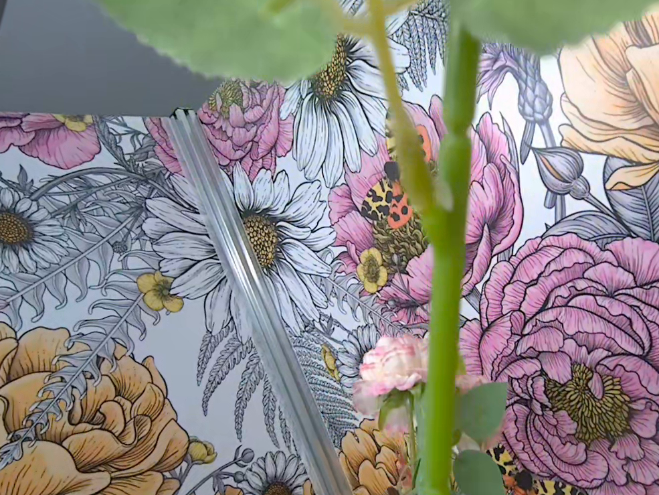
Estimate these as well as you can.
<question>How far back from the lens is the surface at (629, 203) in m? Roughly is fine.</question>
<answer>Roughly 0.41 metres.</answer>
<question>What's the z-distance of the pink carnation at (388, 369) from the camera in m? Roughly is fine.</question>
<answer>Approximately 0.31 metres.</answer>
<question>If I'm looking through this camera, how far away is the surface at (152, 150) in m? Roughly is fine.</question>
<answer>Approximately 0.86 metres.</answer>
